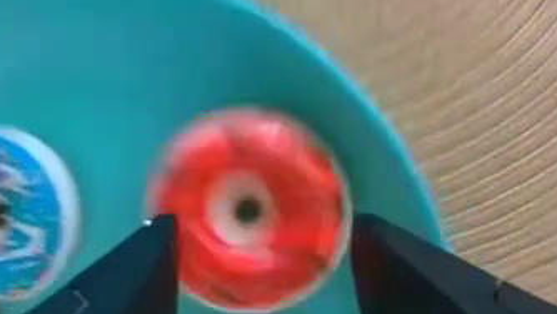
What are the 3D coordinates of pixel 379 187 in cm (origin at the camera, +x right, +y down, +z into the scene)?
(2.3, 0.7, 13.2)

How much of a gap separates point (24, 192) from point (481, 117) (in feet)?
0.41

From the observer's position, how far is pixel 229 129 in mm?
134

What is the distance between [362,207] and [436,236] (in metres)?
0.02

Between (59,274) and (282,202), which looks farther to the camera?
(59,274)

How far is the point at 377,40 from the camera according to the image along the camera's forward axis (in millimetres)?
150

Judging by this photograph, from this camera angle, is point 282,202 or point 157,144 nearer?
point 282,202

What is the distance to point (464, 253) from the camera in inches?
5.83

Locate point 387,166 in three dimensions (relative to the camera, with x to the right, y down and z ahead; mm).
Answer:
(25, 2, 130)

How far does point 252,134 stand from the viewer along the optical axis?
133 mm

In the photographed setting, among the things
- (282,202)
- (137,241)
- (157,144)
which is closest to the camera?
(137,241)

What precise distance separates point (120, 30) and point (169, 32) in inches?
0.57

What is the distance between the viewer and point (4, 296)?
14.9cm

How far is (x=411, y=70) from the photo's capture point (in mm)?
149

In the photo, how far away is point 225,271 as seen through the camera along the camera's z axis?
13.5 centimetres

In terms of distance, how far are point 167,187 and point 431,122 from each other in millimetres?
71

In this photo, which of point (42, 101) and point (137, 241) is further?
point (42, 101)

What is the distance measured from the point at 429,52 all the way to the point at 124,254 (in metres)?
0.10

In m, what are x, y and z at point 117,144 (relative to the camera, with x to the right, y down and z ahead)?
(-0.047, -0.004, 0.155)

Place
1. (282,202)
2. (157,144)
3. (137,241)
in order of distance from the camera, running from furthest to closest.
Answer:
(157,144) > (282,202) > (137,241)

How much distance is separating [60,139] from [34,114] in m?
0.01

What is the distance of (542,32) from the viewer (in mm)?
144

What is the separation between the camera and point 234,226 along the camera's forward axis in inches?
5.33
